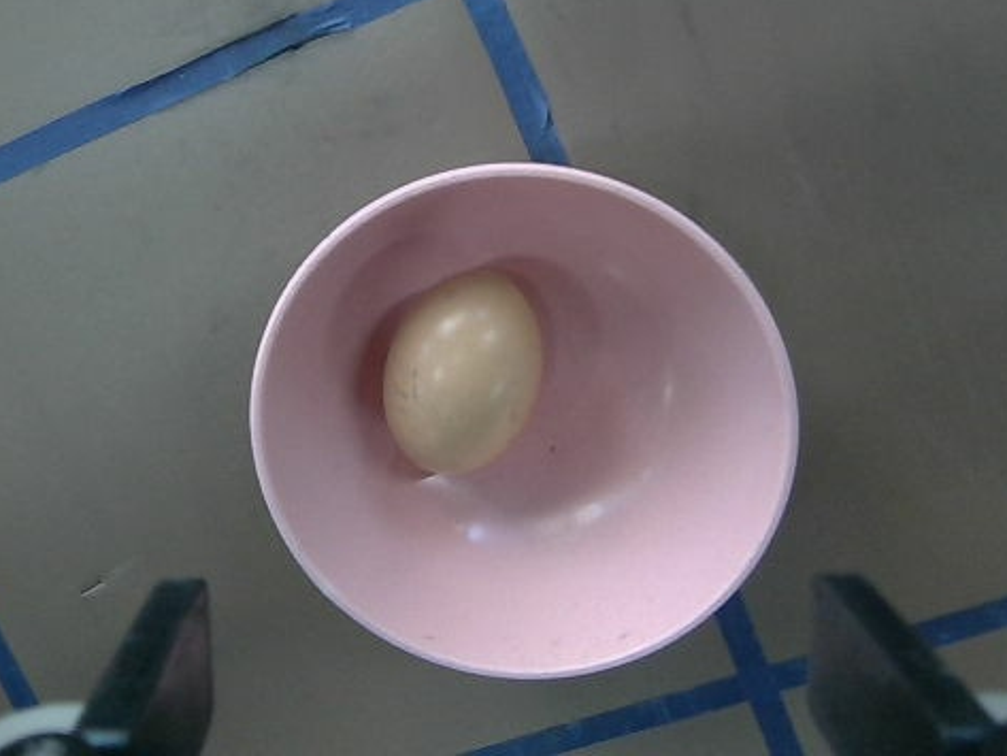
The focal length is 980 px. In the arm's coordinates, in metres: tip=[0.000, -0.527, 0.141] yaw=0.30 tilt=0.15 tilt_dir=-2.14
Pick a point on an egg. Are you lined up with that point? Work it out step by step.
Egg: pixel (467, 369)
Going straight down, the gripper lands at: (519, 381)
Gap right in the image ≈ -0.014 m
Gap up in the image ≈ 0.003 m
Image right, in the arm's axes = (cos(yaw), sin(yaw)) = (cos(0.30), sin(0.30)) = (0.955, 0.296)
Image up, in the arm's axes = (-sin(yaw), cos(yaw)) = (-0.296, 0.955)
Move = gap right × image right + gap up × image up = -0.014 × (0.955, 0.296) + 0.003 × (-0.296, 0.955) = (-0.014, -0.001) m
Target = tip + move = (0.000, -0.527) + (-0.014, -0.001) = (-0.014, -0.528) m
Distance to move = √((-0.014)² + (-0.001)²) = 0.014 m
Lined up (within 0.02 m)? 0.014 < 0.02, so yes
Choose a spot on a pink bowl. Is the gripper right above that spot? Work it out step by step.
Pink bowl: pixel (678, 541)
Going straight down, the gripper lands at: (519, 381)
Gap right in the image ≈ 0.042 m
Gap up in the image ≈ -0.042 m
Image right, in the arm's axes = (cos(yaw), sin(yaw)) = (cos(0.30), sin(0.30)) = (0.955, 0.296)
Image up, in the arm's axes = (-sin(yaw), cos(yaw)) = (-0.296, 0.955)
Move = gap right × image right + gap up × image up = 0.042 × (0.955, 0.296) + (-0.042) × (-0.296, 0.955) = (0.053, -0.028) m
Target = tip + move = (0.000, -0.527) + (0.053, -0.028) = (0.053, -0.555) m
Distance to move = √(0.053² + (-0.028)²) = 0.060 m
Lined up (within 0.02 m)? 0.060 ≥ 0.02, so no
